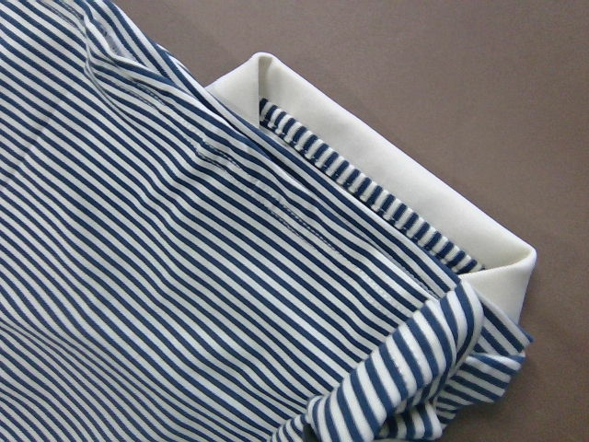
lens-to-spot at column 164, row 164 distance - 8.7 in
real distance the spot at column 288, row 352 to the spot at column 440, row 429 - 3.0 in
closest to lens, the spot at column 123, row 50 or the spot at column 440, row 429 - the spot at column 440, row 429
